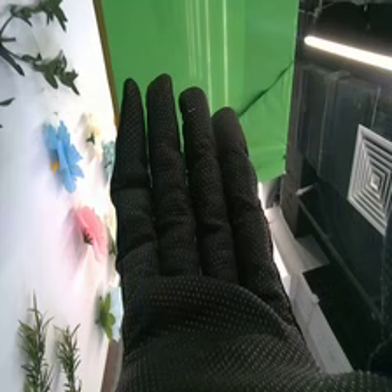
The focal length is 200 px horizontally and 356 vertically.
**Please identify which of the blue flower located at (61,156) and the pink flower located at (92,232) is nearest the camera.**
the blue flower

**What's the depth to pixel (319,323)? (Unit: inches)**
Maybe 103 inches.

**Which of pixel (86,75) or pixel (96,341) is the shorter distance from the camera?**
Pixel (96,341) sits closer.

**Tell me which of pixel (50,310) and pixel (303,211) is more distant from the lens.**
Pixel (303,211) is deeper.

